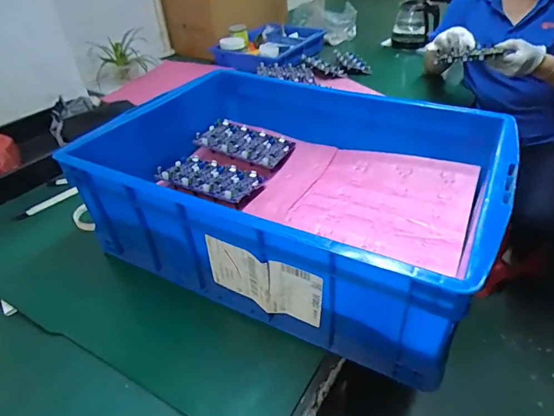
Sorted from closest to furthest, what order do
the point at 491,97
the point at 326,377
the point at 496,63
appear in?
the point at 326,377
the point at 496,63
the point at 491,97

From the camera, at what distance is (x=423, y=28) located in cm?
156.2

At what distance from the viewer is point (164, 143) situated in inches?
29.90

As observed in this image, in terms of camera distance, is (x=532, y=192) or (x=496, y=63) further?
(x=532, y=192)

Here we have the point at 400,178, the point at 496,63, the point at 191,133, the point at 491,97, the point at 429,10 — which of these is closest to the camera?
the point at 400,178

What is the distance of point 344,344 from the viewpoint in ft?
1.663

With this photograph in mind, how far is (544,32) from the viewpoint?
3.308ft

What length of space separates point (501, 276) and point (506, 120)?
95.6 centimetres

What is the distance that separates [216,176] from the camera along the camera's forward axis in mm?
744

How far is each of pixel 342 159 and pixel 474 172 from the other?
0.244 meters

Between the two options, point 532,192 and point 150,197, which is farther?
point 532,192

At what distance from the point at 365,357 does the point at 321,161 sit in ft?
1.330

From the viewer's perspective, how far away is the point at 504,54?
36.59 inches

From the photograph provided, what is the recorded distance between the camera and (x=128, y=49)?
1.370m

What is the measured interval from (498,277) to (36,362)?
138.7 centimetres

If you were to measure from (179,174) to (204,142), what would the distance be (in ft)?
0.376

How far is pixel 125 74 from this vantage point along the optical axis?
140.8 centimetres

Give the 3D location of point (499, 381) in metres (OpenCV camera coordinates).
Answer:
(0.655, 0.509, 1.102)

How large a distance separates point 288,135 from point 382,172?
0.248 m

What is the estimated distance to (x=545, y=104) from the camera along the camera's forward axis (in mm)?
1147

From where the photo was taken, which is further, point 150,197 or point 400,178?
point 400,178

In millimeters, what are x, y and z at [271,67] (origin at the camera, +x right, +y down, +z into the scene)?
(-16, -467, 1288)

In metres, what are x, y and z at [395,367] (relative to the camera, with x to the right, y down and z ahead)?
(0.146, 0.196, 0.467)
